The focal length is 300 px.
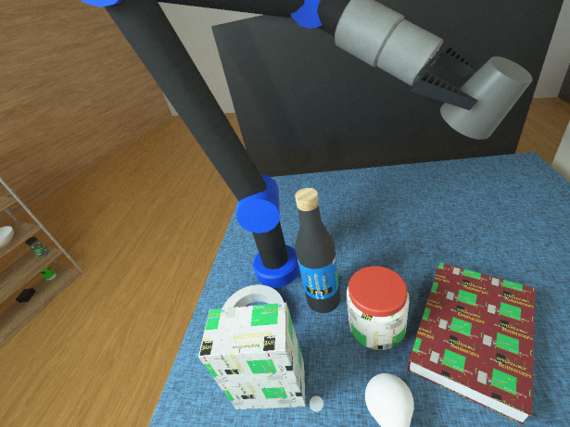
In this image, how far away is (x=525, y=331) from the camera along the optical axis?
409mm

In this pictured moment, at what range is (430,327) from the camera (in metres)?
0.435

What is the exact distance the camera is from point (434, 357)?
1.323 ft

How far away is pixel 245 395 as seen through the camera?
1.278ft

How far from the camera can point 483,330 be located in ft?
1.376

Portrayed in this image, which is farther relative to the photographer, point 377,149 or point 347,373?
point 377,149

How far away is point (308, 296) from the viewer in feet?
1.667

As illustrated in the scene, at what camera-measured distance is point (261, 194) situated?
46.5 centimetres

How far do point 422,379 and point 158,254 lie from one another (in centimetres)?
190.6

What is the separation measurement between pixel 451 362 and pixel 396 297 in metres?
0.107

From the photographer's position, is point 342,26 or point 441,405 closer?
point 441,405

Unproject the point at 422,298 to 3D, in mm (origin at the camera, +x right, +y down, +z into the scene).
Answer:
(230, 143, 506)

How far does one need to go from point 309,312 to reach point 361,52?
42.2cm

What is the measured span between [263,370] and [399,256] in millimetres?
358

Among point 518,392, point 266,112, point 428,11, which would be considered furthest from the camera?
point 266,112

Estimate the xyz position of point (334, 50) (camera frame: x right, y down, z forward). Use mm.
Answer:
(125, -419, 764)

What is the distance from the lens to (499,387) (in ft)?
1.194

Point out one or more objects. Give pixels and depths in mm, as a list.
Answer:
- cup (490, 96): 376 mm
- jar (377, 307): 398 mm
- bottle (316, 255): 431 mm
- box (255, 356): 325 mm
